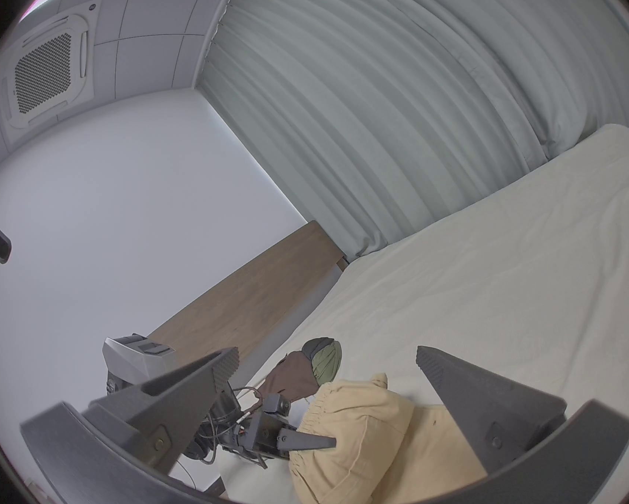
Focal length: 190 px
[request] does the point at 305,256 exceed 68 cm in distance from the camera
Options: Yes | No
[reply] Yes
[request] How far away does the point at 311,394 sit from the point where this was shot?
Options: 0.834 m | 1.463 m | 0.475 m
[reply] 0.475 m
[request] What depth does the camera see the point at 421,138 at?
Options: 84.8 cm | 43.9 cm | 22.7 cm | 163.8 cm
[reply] 84.8 cm
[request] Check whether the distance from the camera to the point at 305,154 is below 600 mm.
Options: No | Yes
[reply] No
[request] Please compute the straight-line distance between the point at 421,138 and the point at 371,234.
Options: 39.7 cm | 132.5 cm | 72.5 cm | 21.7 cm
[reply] 72.5 cm
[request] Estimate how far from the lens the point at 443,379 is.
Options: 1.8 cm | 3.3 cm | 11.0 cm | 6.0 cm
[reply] 6.0 cm
